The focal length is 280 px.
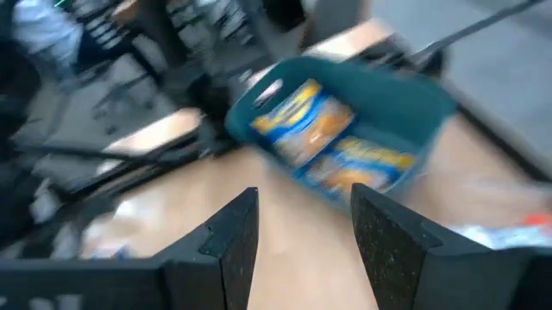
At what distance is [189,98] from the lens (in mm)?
465

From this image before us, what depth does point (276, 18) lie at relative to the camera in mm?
2577

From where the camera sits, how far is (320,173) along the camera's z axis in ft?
1.396

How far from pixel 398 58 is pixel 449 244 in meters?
0.558

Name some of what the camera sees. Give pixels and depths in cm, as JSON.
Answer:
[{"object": "teal bin", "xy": [431, 98], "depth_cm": 35.0}]

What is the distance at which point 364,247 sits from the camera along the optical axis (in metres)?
0.092

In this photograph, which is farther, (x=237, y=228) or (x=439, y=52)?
(x=439, y=52)

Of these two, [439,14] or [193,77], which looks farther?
[439,14]

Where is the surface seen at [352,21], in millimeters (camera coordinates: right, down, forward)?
(644, -1114, 2309)

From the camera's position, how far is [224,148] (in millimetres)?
552

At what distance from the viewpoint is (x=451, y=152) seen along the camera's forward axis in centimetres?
40.7

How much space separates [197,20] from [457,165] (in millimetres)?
2776

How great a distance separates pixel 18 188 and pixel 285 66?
396mm

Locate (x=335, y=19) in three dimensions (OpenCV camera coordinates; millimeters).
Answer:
(531, -1177, 2411)

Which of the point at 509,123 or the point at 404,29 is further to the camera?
the point at 404,29

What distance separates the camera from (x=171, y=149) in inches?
24.24

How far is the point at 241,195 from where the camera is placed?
96 millimetres

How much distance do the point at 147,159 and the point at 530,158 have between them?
621mm
